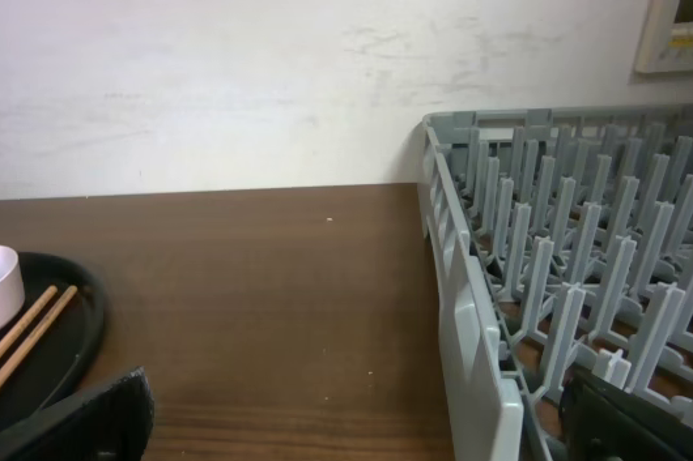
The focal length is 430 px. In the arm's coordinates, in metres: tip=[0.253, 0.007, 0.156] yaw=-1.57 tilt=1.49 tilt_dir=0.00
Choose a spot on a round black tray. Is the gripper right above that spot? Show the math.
Round black tray: at (47, 374)
Going straight down, the gripper lands: below the image
Offset right in the image ≈ -0.248 m
Offset up in the image ≈ 0.165 m
Image right, in the arm's axes = (cos(yaw), sin(yaw)) = (cos(-1.57), sin(-1.57)) = (0.001, -1.000)
Image up, in the arm's axes = (-sin(yaw), cos(yaw)) = (1.000, 0.001)
Move = offset right · image right + offset up · image up = -0.248 · (0.001, -1.000) + 0.165 · (1.000, 0.001) = (0.165, 0.248) m
Target = tip + move = (0.253, 0.007) + (0.165, 0.248) = (0.418, 0.255) m
Distance to move = √(0.165² + 0.248²) = 0.298 m
Lined up (within 0.02 m)? 0.298 ≥ 0.02, so no
